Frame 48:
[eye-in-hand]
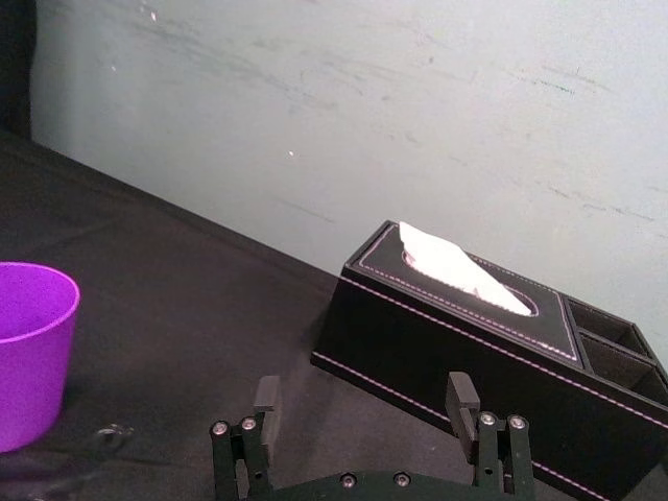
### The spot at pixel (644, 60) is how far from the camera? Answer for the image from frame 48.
0.510 m

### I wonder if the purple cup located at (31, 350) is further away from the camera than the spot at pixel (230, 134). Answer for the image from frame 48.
No

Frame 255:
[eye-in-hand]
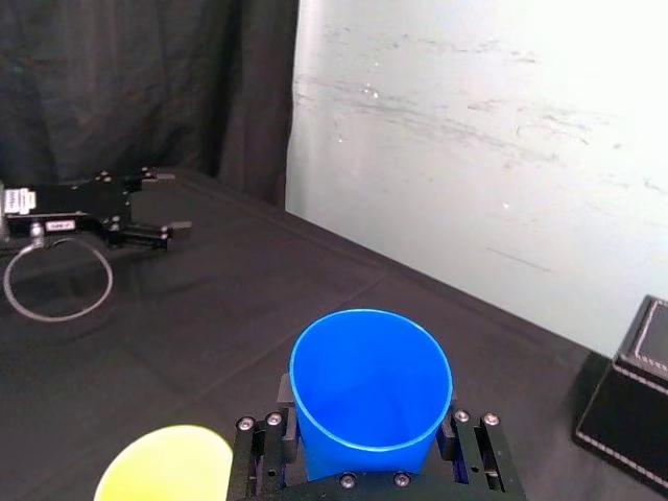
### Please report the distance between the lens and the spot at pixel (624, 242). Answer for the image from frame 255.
0.617 m

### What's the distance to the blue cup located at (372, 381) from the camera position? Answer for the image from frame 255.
0.182 m

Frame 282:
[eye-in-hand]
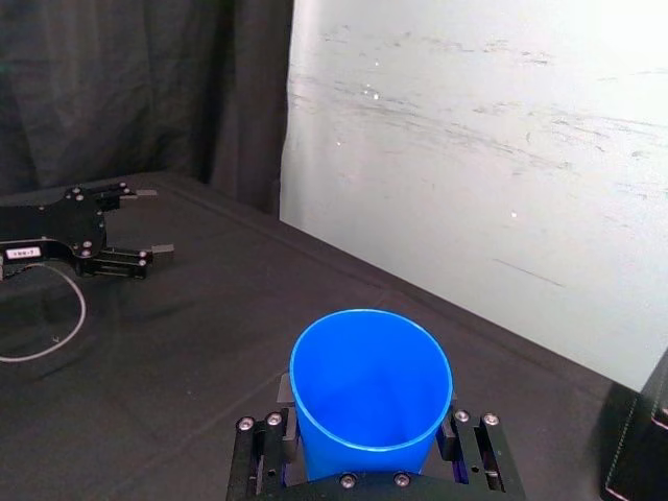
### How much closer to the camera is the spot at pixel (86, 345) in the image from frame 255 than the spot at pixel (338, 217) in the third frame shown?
0.568 m

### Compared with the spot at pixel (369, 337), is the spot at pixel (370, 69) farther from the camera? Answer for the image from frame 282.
Yes

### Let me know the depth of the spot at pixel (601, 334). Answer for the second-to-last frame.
0.676 m

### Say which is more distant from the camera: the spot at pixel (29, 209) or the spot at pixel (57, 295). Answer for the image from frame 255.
The spot at pixel (57, 295)

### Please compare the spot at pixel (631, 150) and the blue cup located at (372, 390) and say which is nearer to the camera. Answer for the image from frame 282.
The blue cup located at (372, 390)

